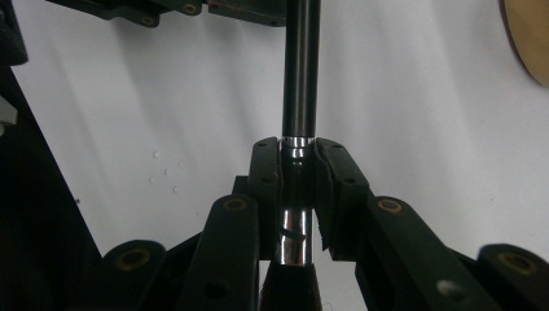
> Is the spot at (295, 130) further away from the camera than the spot at (75, 70)?
no
> What's the additional depth of the spot at (141, 132) compared with the black pen at (301, 78), in millimetres? Reply in plain English.
It's 70 mm deeper.
> Camera distance of the spot at (381, 288), in millimetres? Reply in plain English.
Depth: 62 mm.
> Looking at this photo, what's the depth of the spot at (481, 68), in millimetres? Reply in plain English.
The camera is 151 mm from the spot at (481, 68).
> From where this photo was taken, how far away is the spot at (446, 106), in millimetres? Reply in plain English.
It's roughly 153 mm from the lens.
> Measure how far the black pen at (301, 78) and the spot at (141, 132) are from each other. In millimetres, please. Reply in plain English.
My estimate is 108 mm.
> Find the distance between the spot at (121, 109) and the camera. In millimetres, please. Reply in plain English.
I'd say 153 mm.
